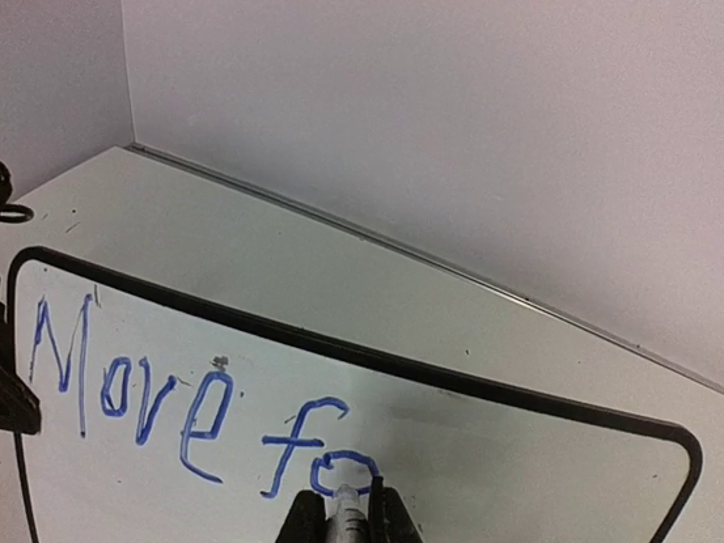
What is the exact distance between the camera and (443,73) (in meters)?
0.43

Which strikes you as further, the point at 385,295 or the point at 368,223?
the point at 368,223

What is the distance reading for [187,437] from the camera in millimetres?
165

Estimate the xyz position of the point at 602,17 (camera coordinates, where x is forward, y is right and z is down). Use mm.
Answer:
(316, 213, -224)

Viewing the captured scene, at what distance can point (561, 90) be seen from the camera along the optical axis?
0.38 meters

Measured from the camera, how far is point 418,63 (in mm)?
432

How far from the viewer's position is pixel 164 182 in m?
0.60

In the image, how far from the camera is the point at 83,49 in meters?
0.55

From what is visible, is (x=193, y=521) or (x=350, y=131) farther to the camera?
(x=350, y=131)

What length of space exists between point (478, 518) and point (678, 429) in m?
0.09

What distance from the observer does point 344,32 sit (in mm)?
449

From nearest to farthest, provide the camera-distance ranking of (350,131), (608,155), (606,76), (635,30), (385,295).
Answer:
(635,30)
(606,76)
(608,155)
(385,295)
(350,131)

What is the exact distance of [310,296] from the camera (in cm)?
45.5

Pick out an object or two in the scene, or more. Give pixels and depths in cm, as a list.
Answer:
- whiteboard (524,478): 14.7 cm

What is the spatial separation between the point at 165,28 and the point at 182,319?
59.3cm

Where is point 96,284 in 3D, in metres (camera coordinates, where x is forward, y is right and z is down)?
(0.166, -0.111, 0.005)

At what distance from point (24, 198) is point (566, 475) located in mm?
726

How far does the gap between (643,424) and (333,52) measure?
470 mm
